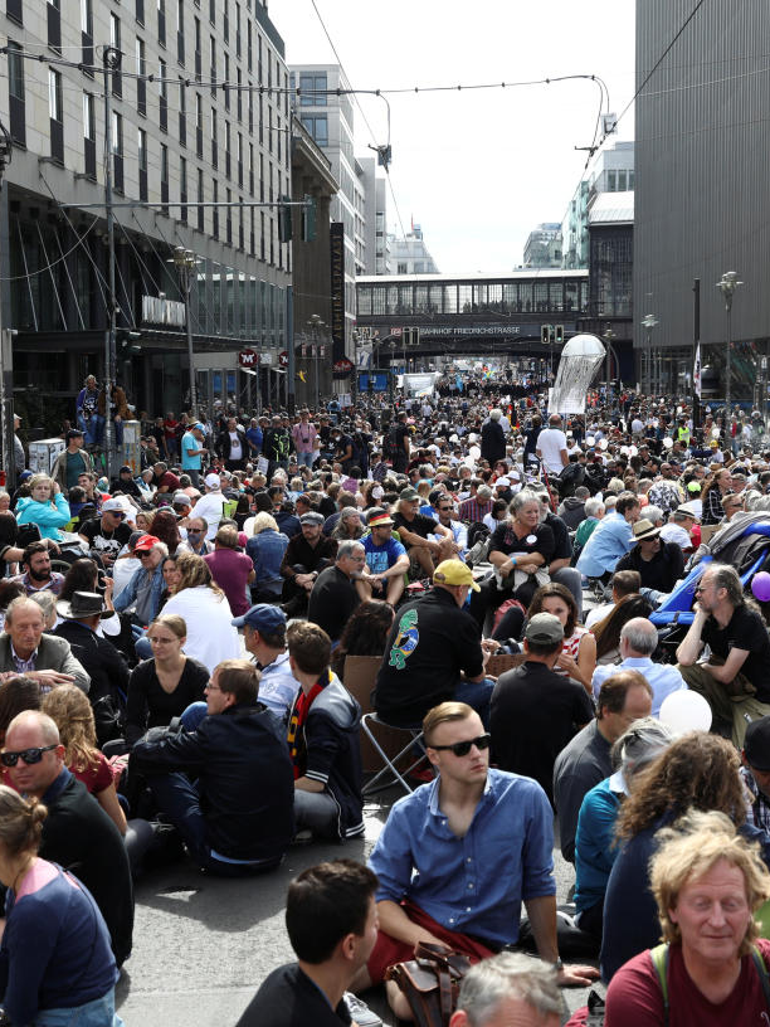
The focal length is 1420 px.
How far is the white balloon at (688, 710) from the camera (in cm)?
703.5
